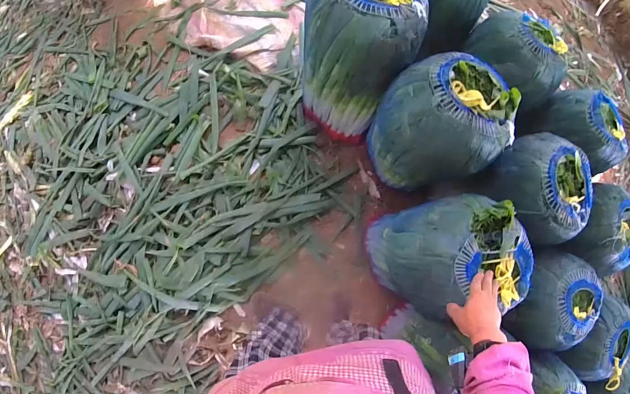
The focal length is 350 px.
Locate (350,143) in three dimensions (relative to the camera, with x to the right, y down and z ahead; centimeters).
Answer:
(13.2, -20.0, 128.0)

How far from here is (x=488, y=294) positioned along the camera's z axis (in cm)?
53.6

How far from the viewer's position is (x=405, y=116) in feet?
2.280

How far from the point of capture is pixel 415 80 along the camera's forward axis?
26.36 inches

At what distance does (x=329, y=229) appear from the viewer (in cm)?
127.4

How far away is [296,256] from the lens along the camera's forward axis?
1.236 metres

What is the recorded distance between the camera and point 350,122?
1150 millimetres

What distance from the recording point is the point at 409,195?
1.205 m

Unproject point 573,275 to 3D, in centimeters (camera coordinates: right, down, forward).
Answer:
(60.6, 16.0, 62.1)

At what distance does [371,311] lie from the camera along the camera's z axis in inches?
48.41

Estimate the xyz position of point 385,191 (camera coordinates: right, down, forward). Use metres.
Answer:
(0.264, -0.022, 1.271)

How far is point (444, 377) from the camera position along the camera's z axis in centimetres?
60.5

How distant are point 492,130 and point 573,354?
67.0 cm

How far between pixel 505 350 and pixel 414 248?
0.314 m

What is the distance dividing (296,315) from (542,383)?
32.56 inches
